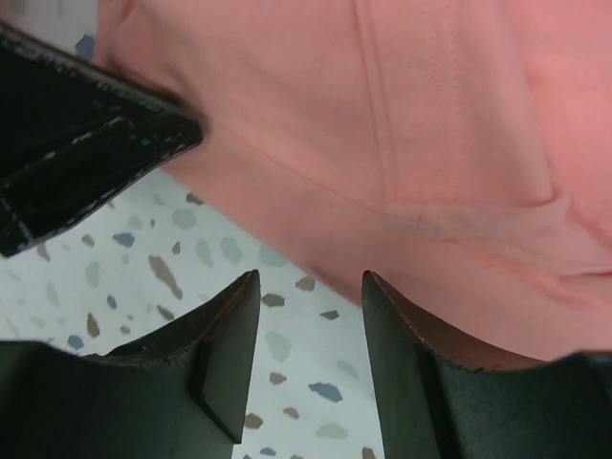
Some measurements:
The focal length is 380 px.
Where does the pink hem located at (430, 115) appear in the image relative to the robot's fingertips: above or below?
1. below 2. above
2

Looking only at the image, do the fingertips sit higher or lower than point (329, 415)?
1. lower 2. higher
2

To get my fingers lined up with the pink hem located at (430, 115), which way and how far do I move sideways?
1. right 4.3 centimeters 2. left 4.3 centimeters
1

